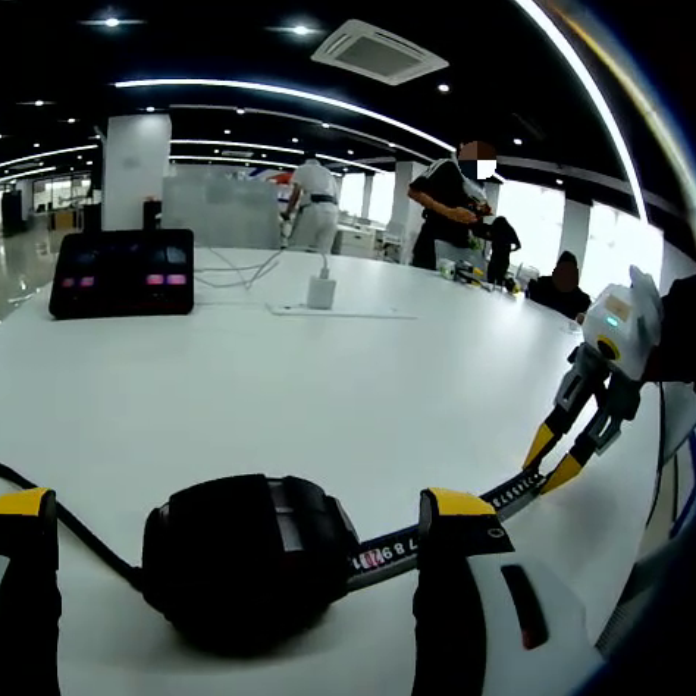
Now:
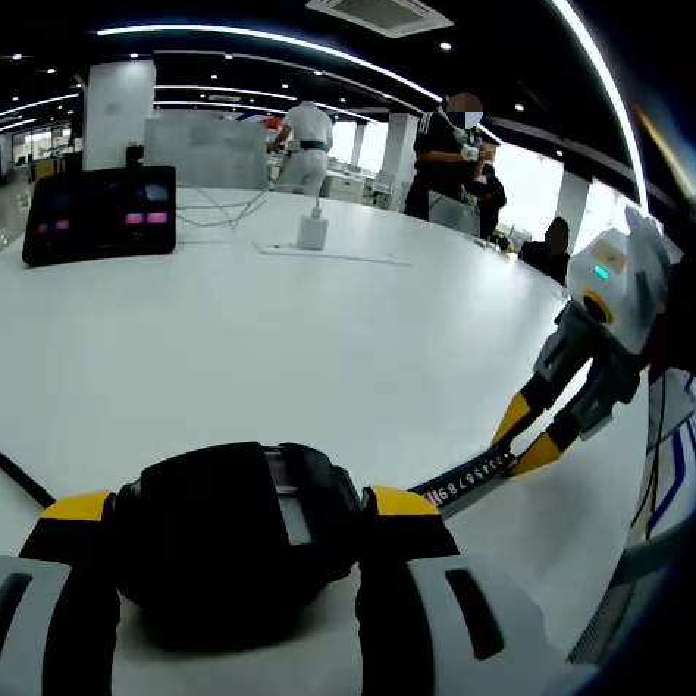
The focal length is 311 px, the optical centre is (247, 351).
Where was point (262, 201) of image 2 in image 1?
[274, 263]
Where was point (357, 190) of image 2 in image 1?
[368, 243]
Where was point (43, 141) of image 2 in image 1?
[62, 190]
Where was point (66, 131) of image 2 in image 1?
[85, 182]
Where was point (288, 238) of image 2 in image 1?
[299, 299]
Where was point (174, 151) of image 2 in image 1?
[190, 209]
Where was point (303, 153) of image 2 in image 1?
[314, 206]
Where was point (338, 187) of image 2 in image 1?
[349, 241]
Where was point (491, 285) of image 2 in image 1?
[499, 329]
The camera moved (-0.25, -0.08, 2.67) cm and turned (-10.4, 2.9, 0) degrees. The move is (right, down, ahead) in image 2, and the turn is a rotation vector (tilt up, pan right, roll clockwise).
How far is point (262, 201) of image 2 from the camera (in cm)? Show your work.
Match in image 1: (274, 263)
Lens distortion: too large to triangulate
Depth: about 80.9 cm
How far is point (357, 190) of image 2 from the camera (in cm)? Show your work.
Match in image 1: (368, 243)
Lens distortion: too large to triangulate
Depth: about 333.9 cm
